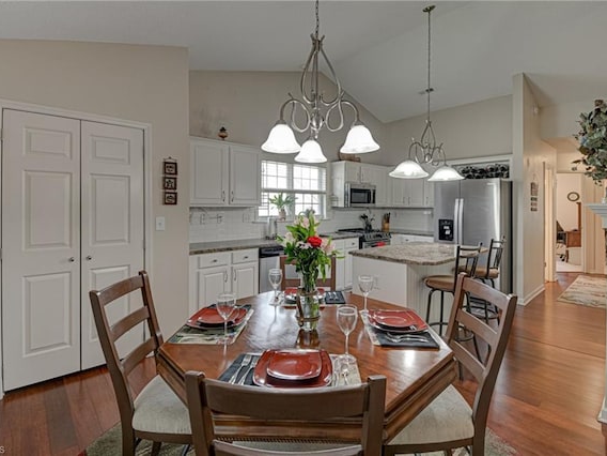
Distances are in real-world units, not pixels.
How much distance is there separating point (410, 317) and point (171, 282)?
2287 millimetres

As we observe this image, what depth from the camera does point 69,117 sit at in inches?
104

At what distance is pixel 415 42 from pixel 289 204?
9.26 ft

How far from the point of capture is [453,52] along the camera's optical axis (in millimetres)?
4704

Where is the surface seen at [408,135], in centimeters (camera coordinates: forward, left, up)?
(664, -200, 176)

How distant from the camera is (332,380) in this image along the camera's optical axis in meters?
1.13

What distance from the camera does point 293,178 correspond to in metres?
5.51

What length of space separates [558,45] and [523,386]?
13.2ft

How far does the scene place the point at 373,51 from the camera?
16.6ft

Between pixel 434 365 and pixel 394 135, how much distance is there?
6.25 m

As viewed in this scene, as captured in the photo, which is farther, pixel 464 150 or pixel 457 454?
pixel 464 150

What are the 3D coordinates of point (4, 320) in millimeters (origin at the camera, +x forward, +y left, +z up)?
(2434, 2097, -649)

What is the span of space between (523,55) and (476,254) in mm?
3209

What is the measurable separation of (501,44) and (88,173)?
4885 mm

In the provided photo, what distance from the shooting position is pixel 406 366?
125 cm

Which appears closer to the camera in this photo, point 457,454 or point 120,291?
point 120,291

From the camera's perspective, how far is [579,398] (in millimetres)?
2447

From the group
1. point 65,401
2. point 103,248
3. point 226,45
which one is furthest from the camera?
point 226,45

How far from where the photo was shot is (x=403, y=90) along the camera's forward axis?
578cm

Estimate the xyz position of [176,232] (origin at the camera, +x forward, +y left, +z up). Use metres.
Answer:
(3.24, 1.18, -0.05)

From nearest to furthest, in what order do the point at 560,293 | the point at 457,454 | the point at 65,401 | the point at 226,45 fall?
the point at 457,454 → the point at 65,401 → the point at 226,45 → the point at 560,293

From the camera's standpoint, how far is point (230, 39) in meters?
3.32
